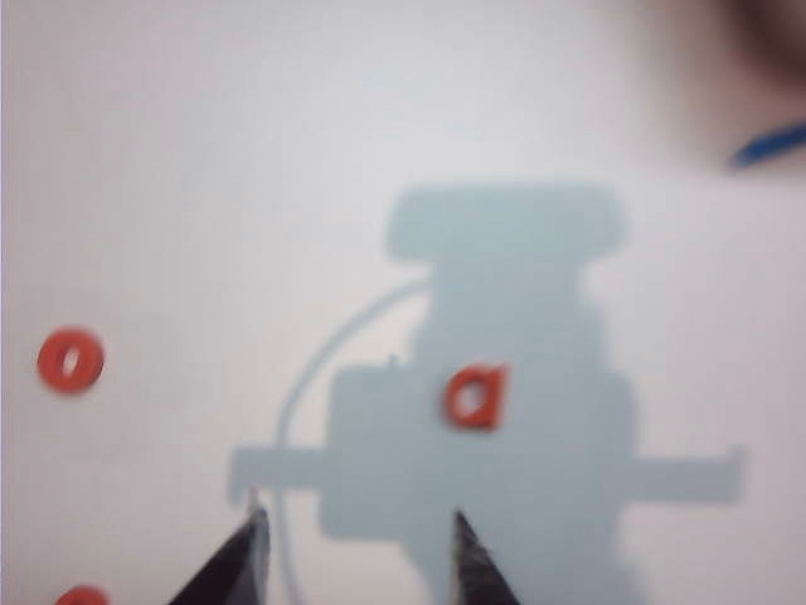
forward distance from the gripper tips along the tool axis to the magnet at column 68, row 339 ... 0.122 m
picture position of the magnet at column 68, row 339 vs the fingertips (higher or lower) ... higher
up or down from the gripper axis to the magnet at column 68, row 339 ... down
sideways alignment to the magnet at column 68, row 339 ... 0.129 m to the left
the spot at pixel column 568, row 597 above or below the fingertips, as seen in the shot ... below
